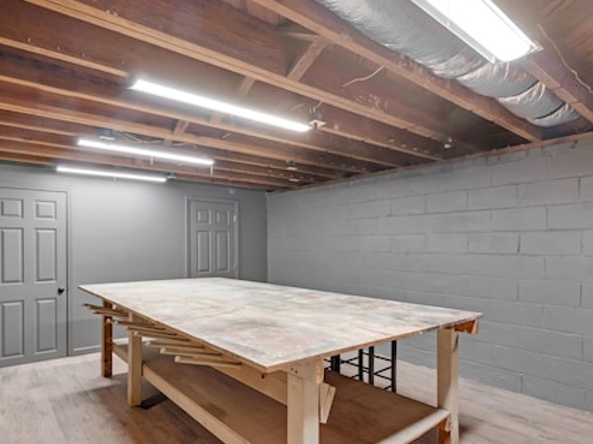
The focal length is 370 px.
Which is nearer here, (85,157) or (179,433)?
(179,433)

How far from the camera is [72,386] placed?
3.14 meters

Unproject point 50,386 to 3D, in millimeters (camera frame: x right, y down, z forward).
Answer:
(-2322, 1553, 3102)

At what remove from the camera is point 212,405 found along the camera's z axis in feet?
6.39

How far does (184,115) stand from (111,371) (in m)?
2.67

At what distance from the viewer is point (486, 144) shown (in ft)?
12.4

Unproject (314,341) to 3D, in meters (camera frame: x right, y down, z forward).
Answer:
(0.07, 0.51, 1.58)

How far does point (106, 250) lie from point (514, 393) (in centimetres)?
456

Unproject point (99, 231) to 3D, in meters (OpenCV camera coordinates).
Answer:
(-2.48, 0.12, 4.37)

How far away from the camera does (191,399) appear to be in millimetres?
2007

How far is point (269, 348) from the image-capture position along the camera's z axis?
1.46 metres

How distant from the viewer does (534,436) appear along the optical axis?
9.00ft

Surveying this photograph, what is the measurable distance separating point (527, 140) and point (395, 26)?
258cm

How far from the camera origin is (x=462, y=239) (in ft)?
13.2

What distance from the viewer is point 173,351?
5.80 feet

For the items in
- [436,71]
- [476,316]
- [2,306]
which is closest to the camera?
[436,71]

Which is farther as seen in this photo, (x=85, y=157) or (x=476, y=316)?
(x=85, y=157)

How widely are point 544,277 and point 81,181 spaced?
4843 mm

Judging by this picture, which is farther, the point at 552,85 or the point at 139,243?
the point at 139,243

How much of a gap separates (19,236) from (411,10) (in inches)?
167

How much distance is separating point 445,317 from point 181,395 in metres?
1.58

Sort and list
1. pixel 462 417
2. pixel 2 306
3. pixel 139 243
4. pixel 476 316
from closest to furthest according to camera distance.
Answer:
pixel 476 316 → pixel 462 417 → pixel 2 306 → pixel 139 243

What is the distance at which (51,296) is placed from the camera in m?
3.90
